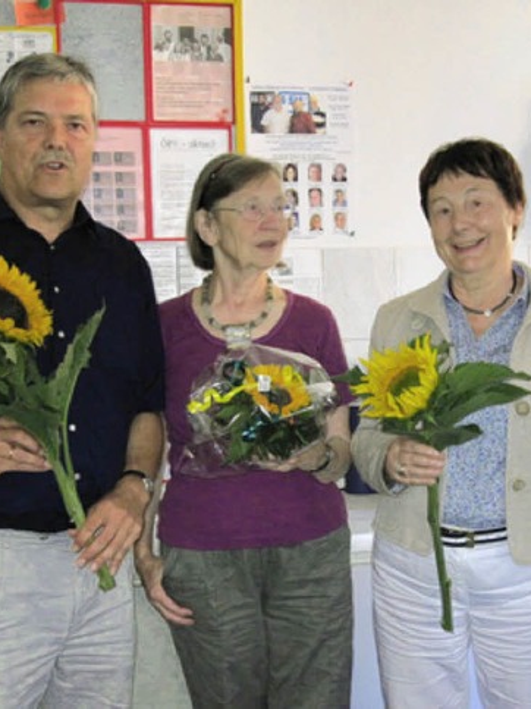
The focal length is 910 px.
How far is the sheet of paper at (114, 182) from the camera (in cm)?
257.0
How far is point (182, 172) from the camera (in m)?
2.596
